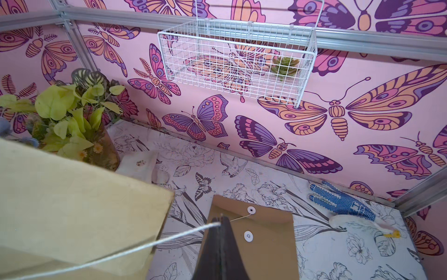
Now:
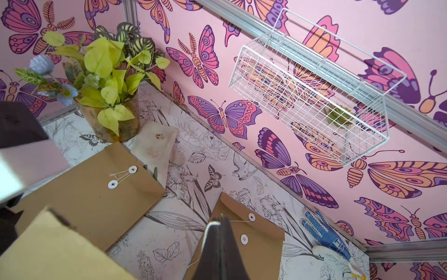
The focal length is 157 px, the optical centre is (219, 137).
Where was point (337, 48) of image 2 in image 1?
[260, 9]
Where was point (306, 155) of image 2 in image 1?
[286, 125]
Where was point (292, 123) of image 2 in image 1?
[259, 99]
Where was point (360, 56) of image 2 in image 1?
[283, 7]
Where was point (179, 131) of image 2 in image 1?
[160, 152]
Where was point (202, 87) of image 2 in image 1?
[169, 102]
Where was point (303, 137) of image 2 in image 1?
[275, 108]
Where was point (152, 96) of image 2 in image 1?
[129, 130]
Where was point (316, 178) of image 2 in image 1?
[307, 145]
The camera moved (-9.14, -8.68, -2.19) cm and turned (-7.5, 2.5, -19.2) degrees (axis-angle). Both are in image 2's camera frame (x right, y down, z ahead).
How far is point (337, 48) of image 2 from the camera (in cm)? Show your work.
In image 1: (260, 9)
Lens distortion: small, but non-square pixels can throw off triangulation
Depth by eye ≈ 34.7 cm
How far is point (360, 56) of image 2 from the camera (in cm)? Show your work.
In image 1: (283, 7)
Lens distortion: small, but non-square pixels can throw off triangulation
Depth by eye ≈ 33.6 cm
